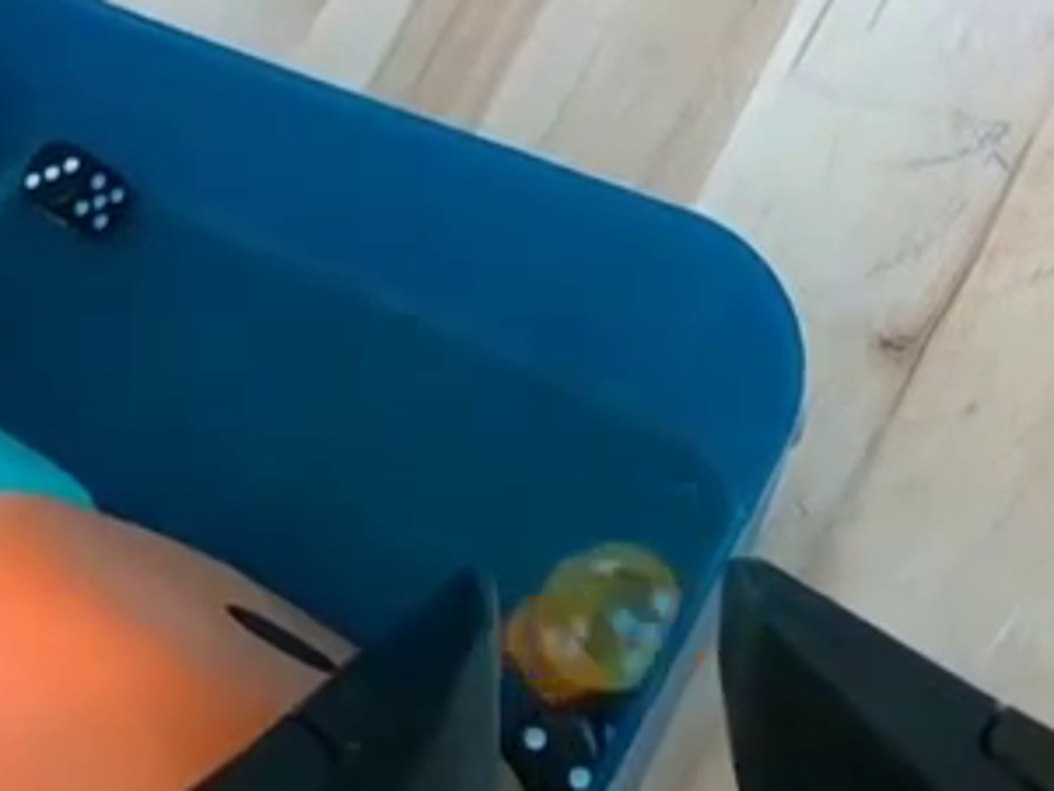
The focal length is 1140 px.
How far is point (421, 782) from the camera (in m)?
0.067
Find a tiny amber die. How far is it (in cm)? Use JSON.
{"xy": [593, 624], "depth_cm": 16.8}
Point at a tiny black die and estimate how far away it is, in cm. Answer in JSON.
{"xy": [75, 190], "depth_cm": 21.6}
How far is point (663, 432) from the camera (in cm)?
18.5
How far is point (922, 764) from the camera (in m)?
0.067
